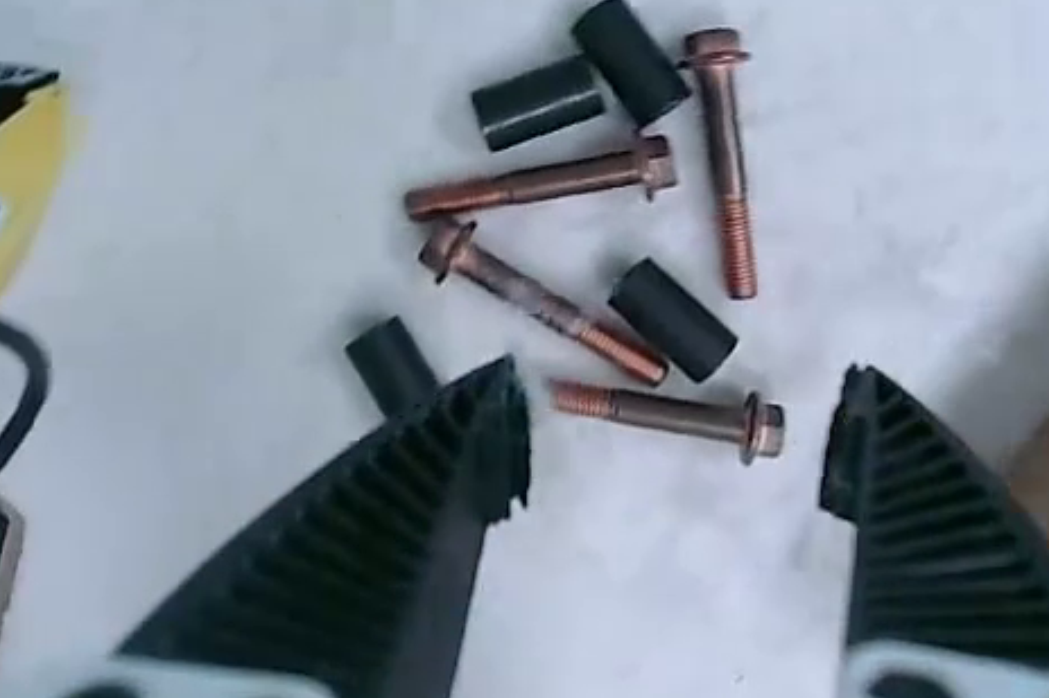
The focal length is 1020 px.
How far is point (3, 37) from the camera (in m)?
0.281
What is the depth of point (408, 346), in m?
0.269
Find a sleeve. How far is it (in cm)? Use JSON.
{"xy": [674, 317], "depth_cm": 26.2}
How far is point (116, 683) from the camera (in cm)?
7.5
